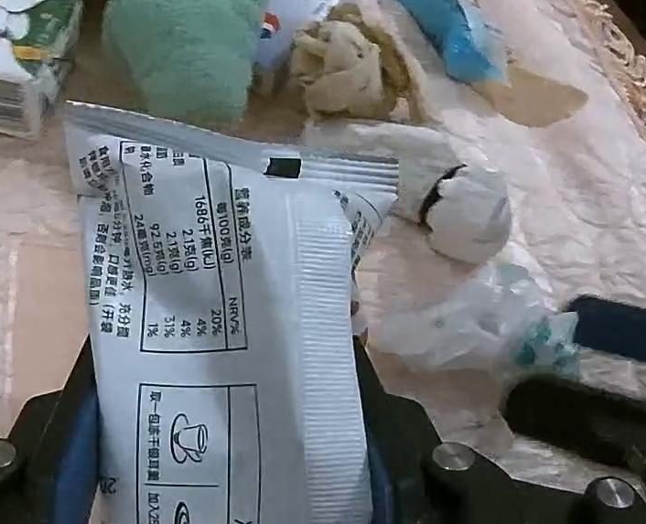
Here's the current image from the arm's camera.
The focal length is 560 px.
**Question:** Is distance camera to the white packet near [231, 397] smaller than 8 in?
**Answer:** Yes.

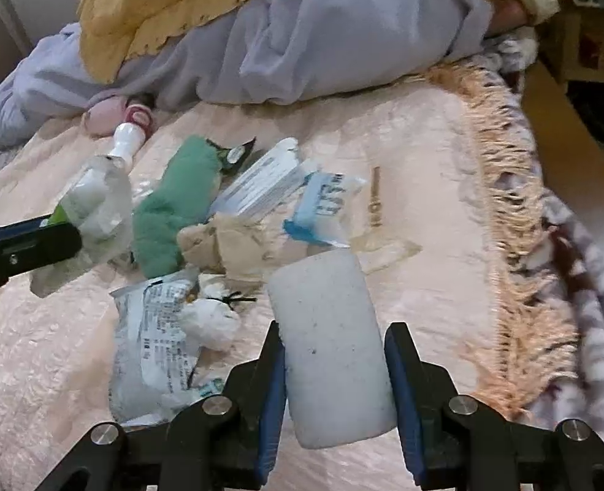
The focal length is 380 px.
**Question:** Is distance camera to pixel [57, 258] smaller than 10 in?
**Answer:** Yes.

